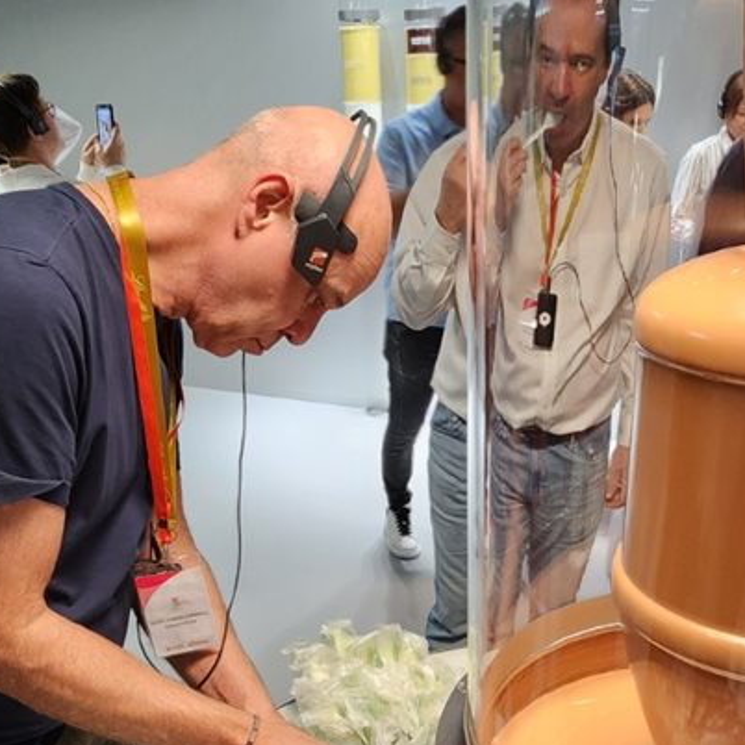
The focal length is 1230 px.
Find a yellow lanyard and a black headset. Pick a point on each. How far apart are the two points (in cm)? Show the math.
Yellow lanyard: at (147, 358), depth ≈ 109.8 cm
Black headset: at (332, 208), depth ≈ 110.5 cm
Offset in the image plane ≈ 21.6 cm
Depth offset = 110.5 - 109.8 = 0.7 cm
Distance = sqrt(offset in the image plane^2 + depth offset^2) = sqrt(21.6^2 + 0.7^2) = 21.6 cm
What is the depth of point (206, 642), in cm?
121.0
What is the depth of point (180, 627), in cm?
119.7
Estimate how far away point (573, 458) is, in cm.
103.7
